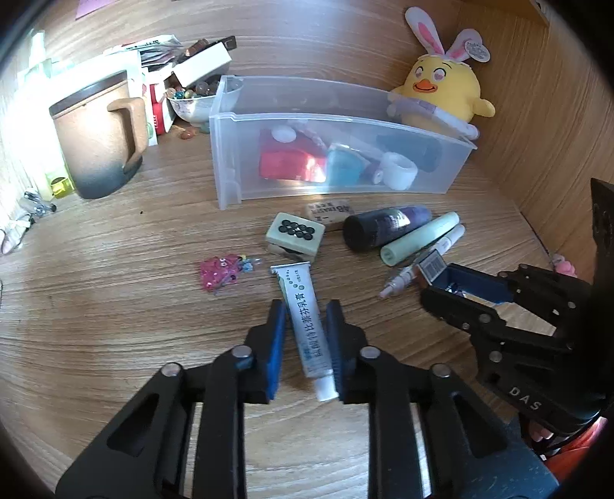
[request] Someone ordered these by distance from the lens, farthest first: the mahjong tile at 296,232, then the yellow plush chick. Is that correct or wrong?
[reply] Wrong
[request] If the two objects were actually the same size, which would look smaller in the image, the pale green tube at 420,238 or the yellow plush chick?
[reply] The yellow plush chick
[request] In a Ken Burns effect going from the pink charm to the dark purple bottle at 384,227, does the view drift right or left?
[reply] Right
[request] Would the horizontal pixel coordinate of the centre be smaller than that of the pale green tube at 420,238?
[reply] Yes
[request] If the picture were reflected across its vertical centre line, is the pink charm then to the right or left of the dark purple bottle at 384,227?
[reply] Right
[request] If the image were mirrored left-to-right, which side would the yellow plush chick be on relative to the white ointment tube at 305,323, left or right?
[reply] Left
